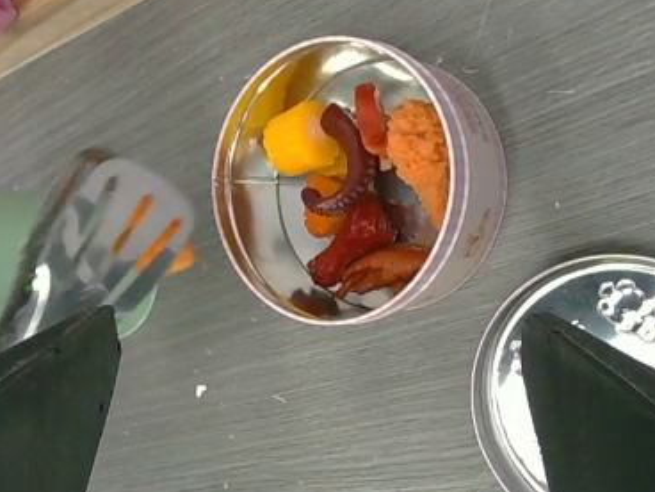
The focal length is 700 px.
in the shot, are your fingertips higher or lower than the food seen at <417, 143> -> Lower
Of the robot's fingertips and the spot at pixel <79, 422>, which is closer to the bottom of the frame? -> The spot at pixel <79, 422>
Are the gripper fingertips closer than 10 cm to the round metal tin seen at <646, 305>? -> No
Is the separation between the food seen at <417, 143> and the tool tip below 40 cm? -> Yes
